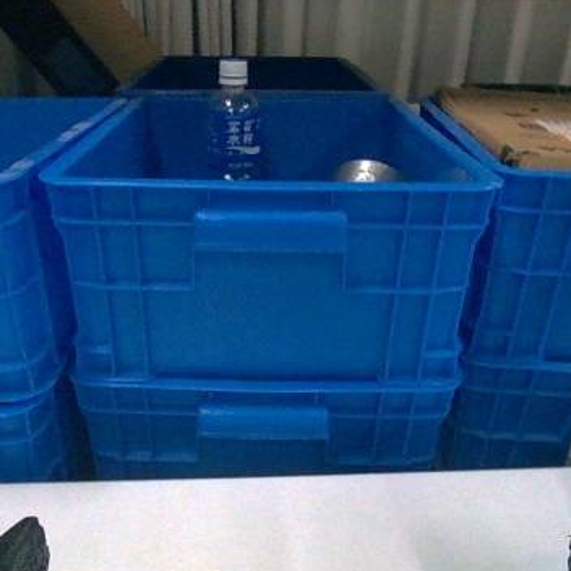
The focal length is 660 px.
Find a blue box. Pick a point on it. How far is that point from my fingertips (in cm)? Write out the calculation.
Where the fingertips would meet: pixel (318, 526), depth: about 10.0 cm
Blue box: pixel (291, 276), depth: about 47.1 cm
Ahead = object depth - fingertip depth = 47.1 - 10.0 = 37.1 cm
Right of the fingertips: about 1.3 cm
Down from the fingertips: about -9.6 cm
Straight-line distance = sqrt(ahead^2 + right^2 + down^2) = sqrt(37.1^2 + 1.3^2 + (-9.6)^2) = 38.3 cm
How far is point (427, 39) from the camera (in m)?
1.808
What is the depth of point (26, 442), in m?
0.498
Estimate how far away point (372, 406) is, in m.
0.529
